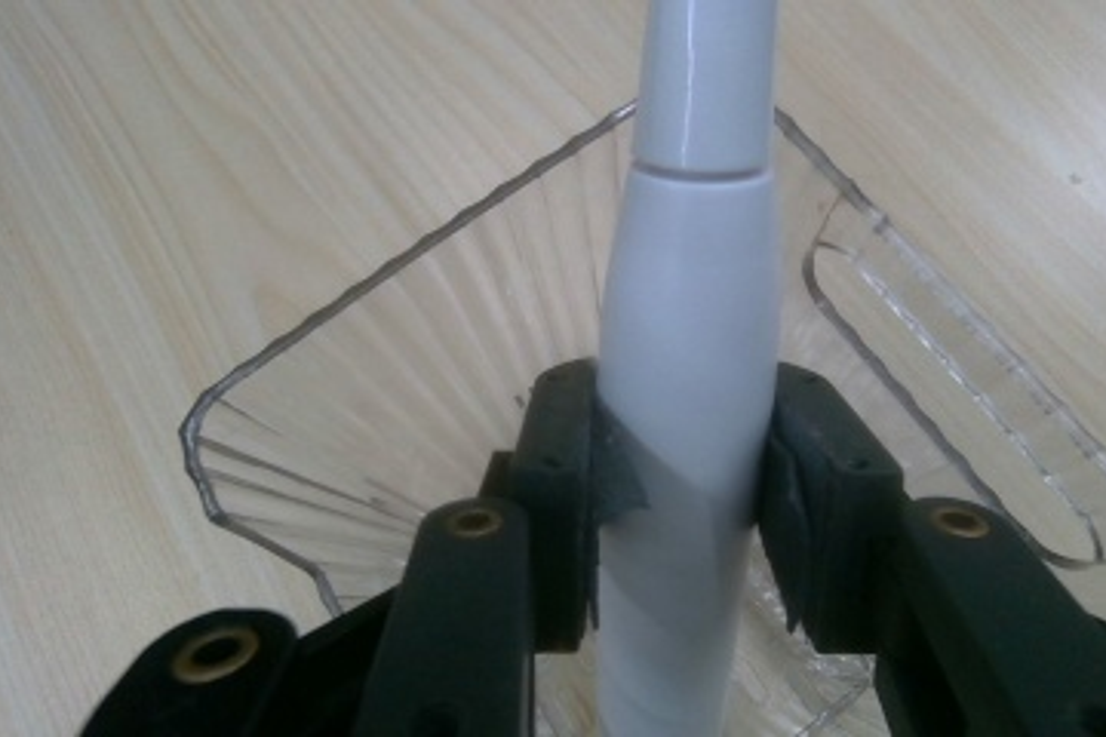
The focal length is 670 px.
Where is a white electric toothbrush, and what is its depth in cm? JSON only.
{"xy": [692, 290], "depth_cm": 7.9}
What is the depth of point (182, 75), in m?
0.238
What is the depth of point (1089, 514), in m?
0.187
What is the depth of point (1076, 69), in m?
0.242
